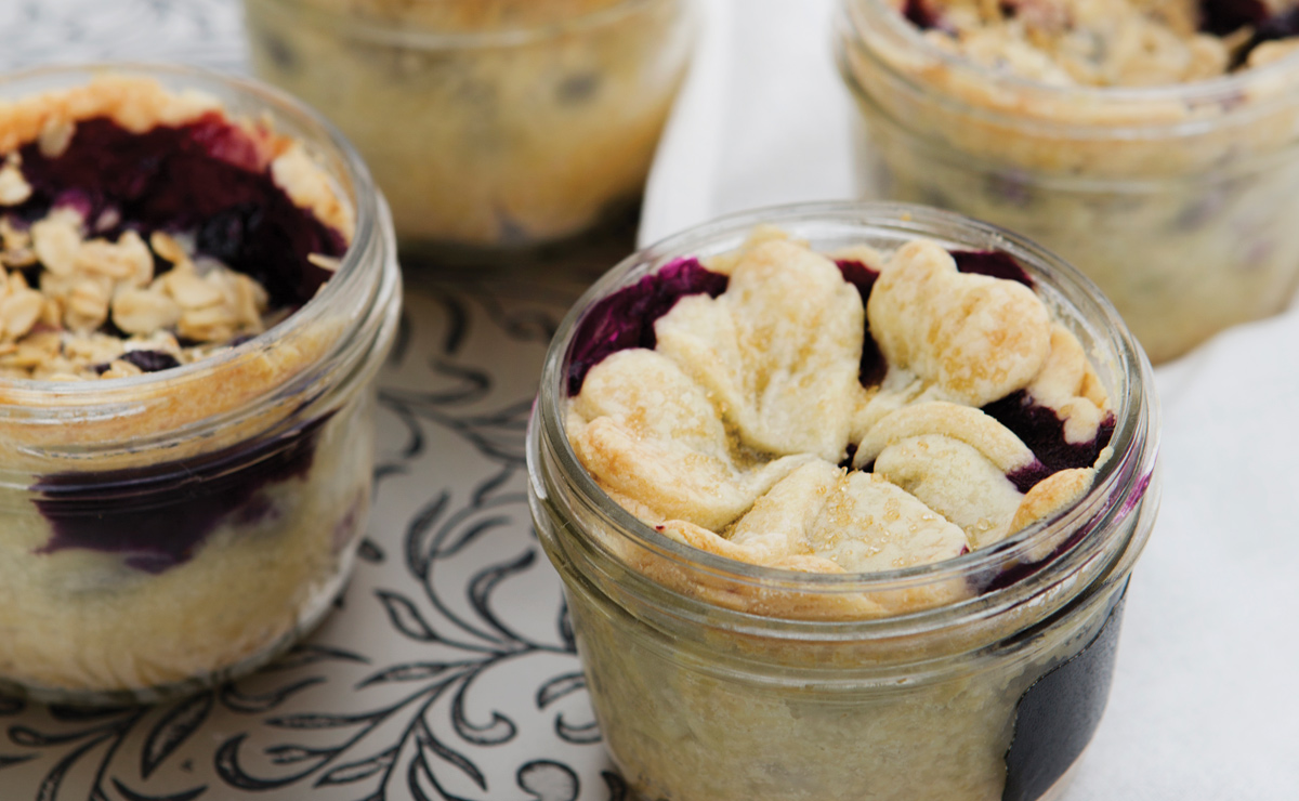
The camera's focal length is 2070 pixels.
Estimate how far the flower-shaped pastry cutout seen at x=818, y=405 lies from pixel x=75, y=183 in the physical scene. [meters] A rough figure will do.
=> 0.11 meters.
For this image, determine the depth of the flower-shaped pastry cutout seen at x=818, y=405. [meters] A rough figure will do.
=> 0.24 meters.
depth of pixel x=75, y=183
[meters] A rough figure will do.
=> 0.29 meters.
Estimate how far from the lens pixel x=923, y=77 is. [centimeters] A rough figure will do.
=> 29 centimeters.
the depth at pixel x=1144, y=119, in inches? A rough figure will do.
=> 11 inches.
